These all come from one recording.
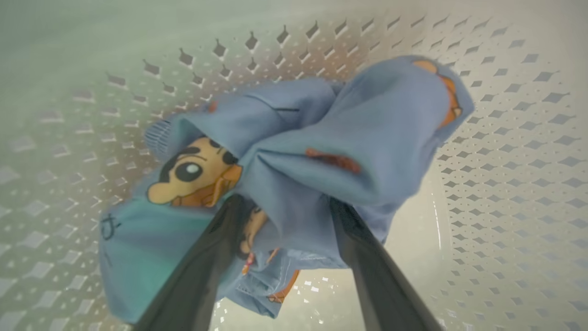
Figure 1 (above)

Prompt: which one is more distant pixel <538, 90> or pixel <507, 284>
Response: pixel <507, 284>

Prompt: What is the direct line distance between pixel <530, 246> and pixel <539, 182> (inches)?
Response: 1.8 inches

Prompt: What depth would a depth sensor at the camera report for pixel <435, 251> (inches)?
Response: 7.3 inches

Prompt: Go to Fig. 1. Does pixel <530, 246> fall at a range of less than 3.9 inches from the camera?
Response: nope

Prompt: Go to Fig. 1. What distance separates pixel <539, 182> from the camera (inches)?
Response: 4.9 inches

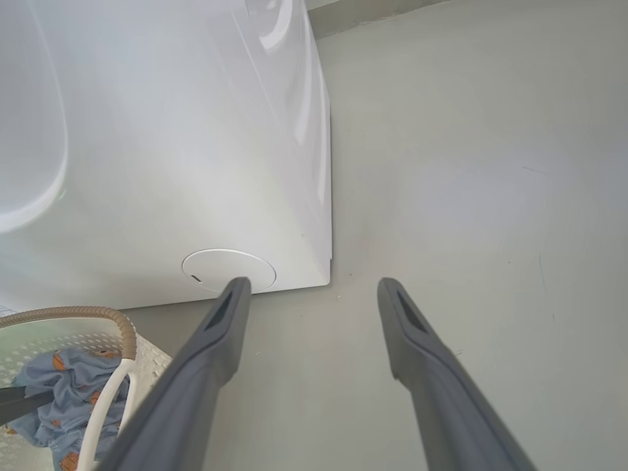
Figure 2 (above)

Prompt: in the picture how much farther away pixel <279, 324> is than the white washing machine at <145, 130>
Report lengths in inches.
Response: 7.3 inches

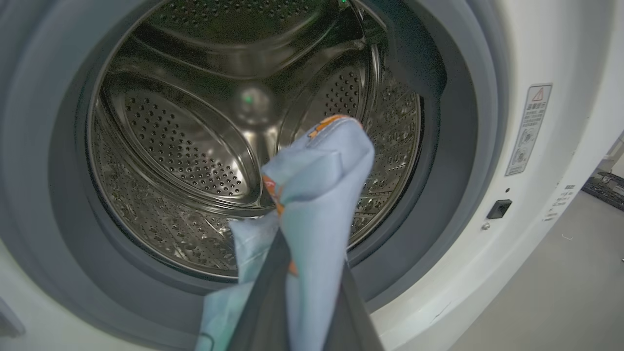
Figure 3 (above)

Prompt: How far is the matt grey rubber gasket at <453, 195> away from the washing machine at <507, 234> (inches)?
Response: 3.8 inches

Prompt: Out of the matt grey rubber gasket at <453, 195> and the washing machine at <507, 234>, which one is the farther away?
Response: the washing machine

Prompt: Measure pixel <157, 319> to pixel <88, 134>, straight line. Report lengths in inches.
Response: 5.3 inches

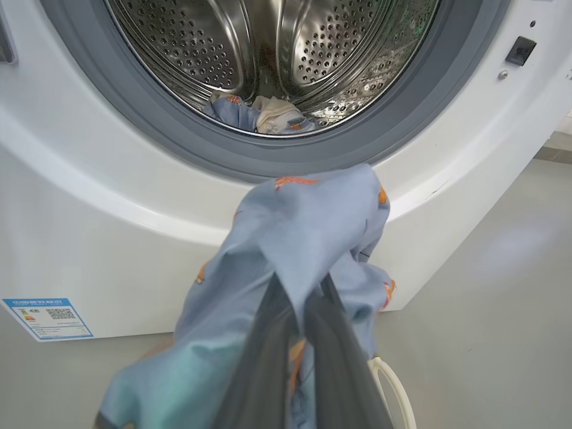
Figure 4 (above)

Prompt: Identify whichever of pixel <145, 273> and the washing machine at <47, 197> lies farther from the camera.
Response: pixel <145, 273>

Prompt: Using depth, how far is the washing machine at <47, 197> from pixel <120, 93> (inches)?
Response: 3.9 inches

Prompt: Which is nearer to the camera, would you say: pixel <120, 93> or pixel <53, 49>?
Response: pixel <53, 49>

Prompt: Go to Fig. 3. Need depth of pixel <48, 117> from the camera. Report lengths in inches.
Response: 2.9 inches

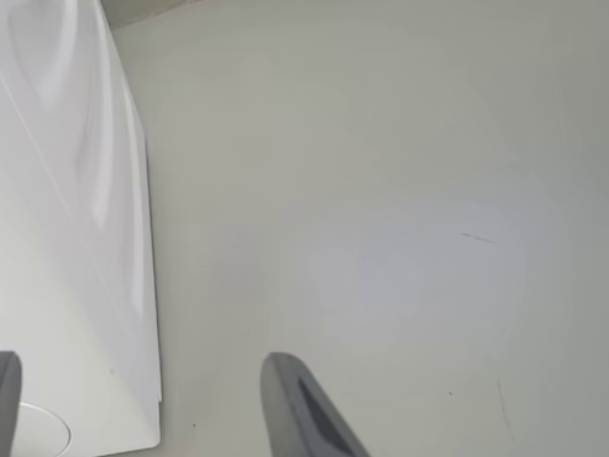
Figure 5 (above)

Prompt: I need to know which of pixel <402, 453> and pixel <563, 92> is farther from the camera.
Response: pixel <563, 92>

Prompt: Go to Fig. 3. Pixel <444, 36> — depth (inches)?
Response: 4.8 inches

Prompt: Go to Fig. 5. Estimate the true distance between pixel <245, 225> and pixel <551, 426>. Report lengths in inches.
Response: 10.8 inches

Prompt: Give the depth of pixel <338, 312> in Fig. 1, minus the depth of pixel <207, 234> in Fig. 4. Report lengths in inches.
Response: -5.0 inches

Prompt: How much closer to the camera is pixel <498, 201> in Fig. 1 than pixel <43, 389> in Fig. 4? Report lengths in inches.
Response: 8.6 inches

